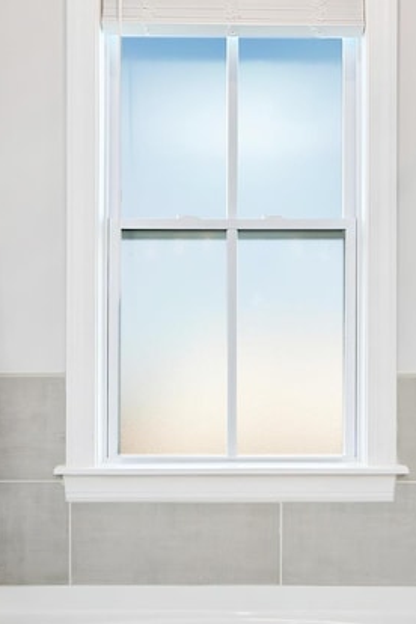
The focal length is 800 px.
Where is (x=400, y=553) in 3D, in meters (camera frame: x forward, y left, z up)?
(2.02, -0.50, -0.63)

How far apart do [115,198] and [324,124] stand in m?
0.63

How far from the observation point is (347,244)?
2239 millimetres

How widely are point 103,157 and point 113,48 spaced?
333 mm

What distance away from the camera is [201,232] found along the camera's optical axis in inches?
89.1

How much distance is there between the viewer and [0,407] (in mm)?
2097

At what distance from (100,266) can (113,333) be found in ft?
0.67

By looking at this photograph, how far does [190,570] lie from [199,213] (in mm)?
977

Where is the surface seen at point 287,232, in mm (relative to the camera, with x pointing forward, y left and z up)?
(2255, -224, 220)

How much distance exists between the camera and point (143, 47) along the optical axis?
91.3 inches

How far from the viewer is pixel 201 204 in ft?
7.46

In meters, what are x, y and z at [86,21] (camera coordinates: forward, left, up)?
(2.15, 0.32, 0.76)

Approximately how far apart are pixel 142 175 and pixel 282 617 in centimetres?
125

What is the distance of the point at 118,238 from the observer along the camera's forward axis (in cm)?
224

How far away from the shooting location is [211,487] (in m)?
2.04

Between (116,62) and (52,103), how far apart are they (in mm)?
252

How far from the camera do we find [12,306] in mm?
2122

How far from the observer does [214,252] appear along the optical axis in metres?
2.26
